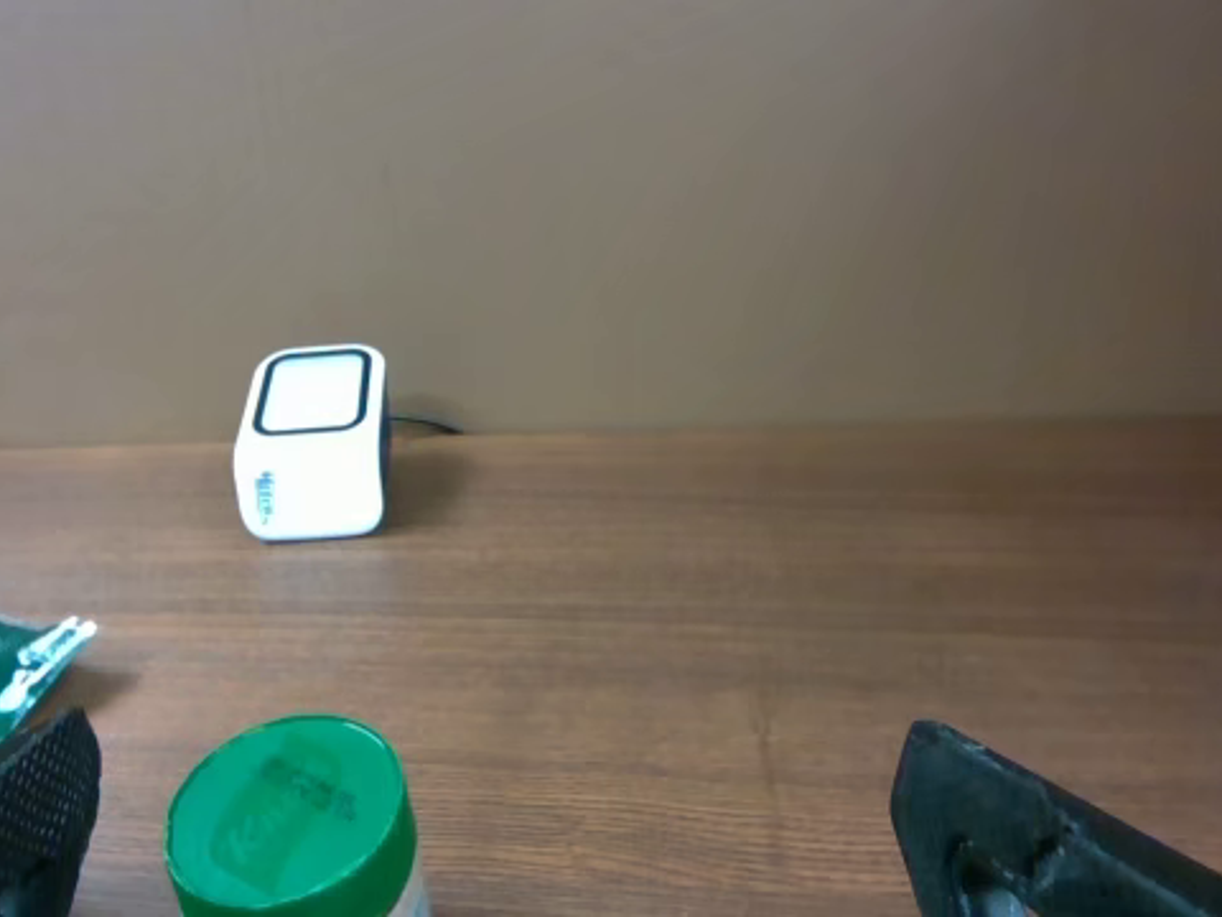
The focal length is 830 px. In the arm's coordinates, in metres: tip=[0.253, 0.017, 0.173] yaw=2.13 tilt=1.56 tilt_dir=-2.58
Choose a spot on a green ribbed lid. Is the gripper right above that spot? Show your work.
Green ribbed lid: pixel (291, 839)
Spot straight below the gripper: below the picture
Offset right in the picture ~ -0.060 m
Offset up in the picture ~ 0.078 m
Picture right, in the arm's axes = (cos(yaw), sin(yaw)) = (cos(2.13), sin(2.13)) = (-0.531, 0.848)
Picture up, in the arm's axes = (-sin(yaw), cos(yaw)) = (-0.848, -0.531)
Move = offset right * picture right + offset up * picture up = -0.060 * (-0.531, 0.848) + 0.078 * (-0.848, -0.531) = (-0.034, -0.092) m
Target = tip + move = (0.253, 0.017) + (-0.034, -0.092) = (0.219, -0.075) m
Length of the move = sqrt((-0.034)**2 + (-0.092)**2) = 0.098 m
Lined up (within 0.02 m)? 0.098 >= 0.02, so no
